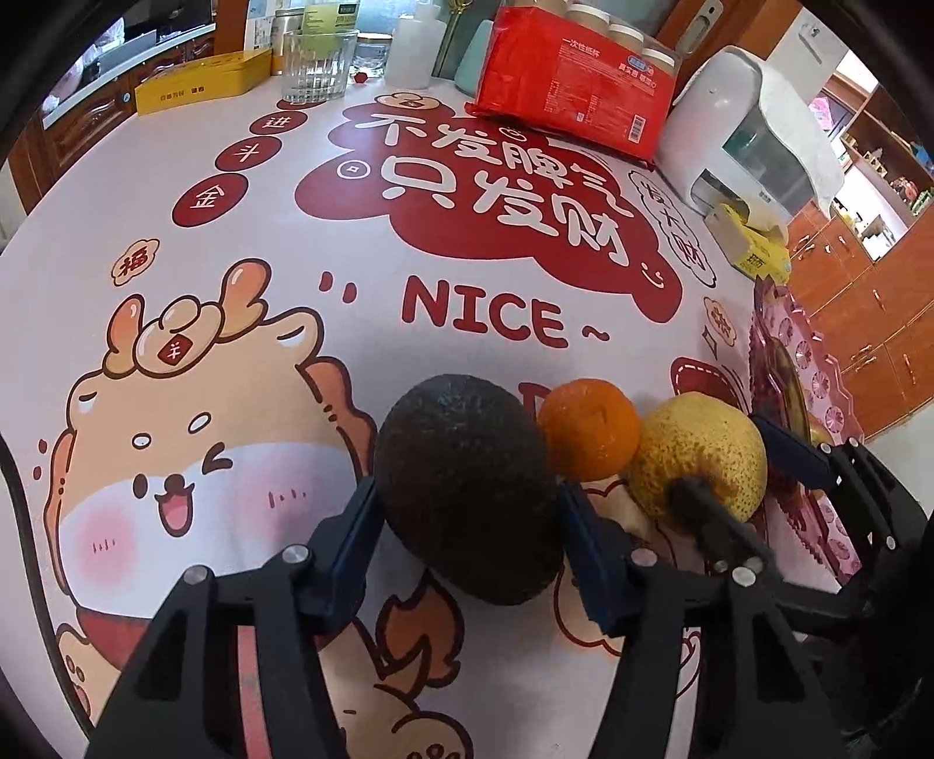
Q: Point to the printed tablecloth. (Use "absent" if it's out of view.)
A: [234, 234]
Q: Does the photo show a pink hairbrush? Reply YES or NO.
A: NO
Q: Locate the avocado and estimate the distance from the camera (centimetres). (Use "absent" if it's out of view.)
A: [467, 488], 8.9 cm
